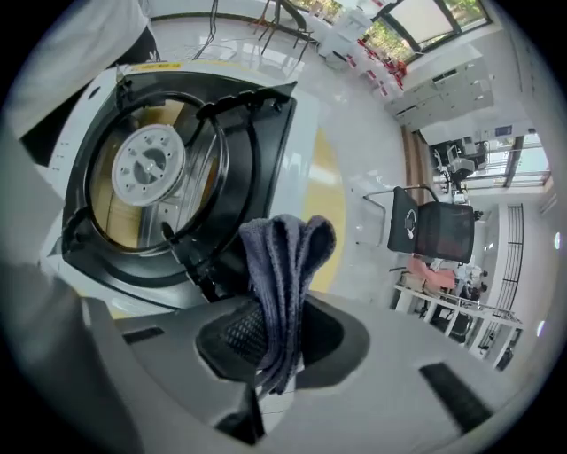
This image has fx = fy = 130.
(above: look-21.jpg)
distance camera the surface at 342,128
about 1.16 meters
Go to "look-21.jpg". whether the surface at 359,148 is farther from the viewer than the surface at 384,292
no
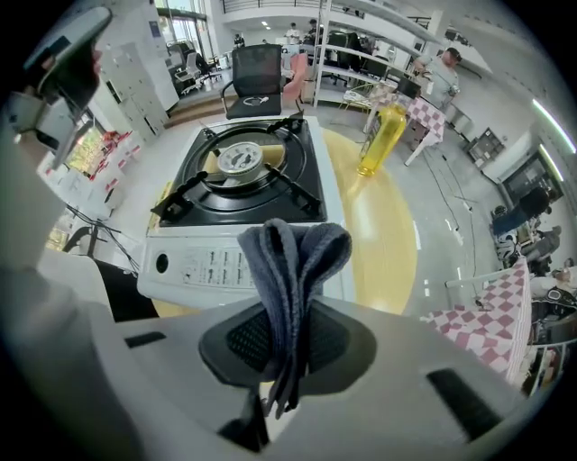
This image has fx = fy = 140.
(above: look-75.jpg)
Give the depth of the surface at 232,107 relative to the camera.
about 0.98 meters
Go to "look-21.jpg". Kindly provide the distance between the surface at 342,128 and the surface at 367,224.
about 1.06 meters
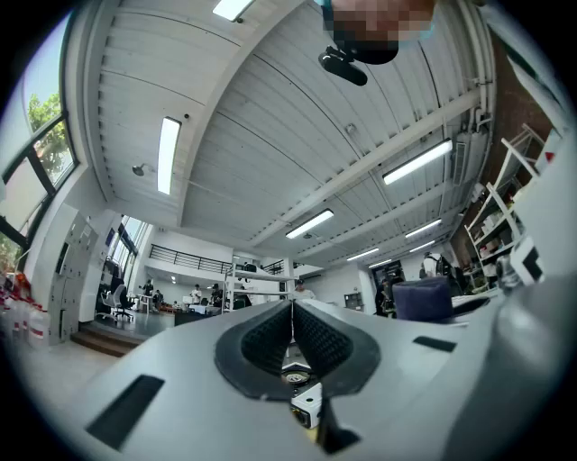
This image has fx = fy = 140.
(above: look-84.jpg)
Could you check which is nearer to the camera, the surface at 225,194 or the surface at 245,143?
the surface at 245,143
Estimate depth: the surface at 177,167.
about 1.60 meters
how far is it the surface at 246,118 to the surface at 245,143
about 0.33 meters
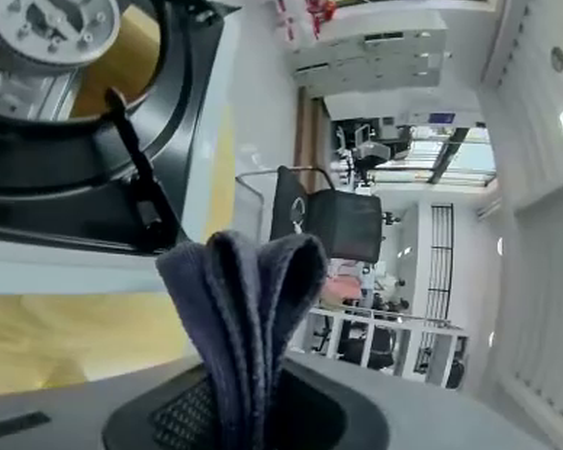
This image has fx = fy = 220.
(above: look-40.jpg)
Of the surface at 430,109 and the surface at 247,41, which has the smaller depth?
the surface at 247,41
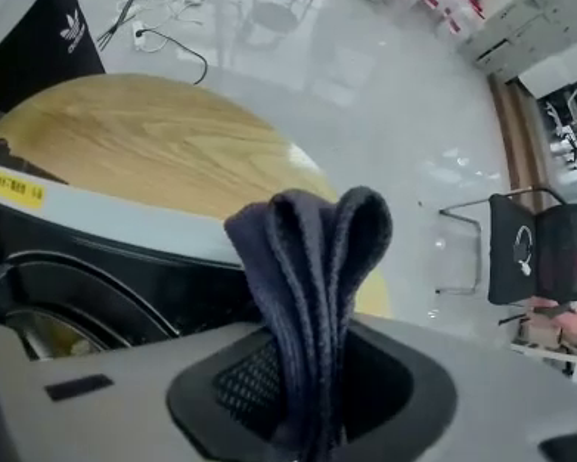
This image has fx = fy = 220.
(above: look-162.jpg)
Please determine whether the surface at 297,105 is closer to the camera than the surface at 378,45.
yes
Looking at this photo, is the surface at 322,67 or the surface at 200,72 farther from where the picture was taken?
the surface at 322,67
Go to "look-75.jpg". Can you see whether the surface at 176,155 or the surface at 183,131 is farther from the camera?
the surface at 183,131
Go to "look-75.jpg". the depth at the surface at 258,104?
about 0.98 meters
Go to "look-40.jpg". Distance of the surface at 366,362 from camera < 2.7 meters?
yes
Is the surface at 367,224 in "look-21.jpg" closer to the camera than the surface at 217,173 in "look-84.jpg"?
yes
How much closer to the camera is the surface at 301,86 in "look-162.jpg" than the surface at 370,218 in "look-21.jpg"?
0.29 meters
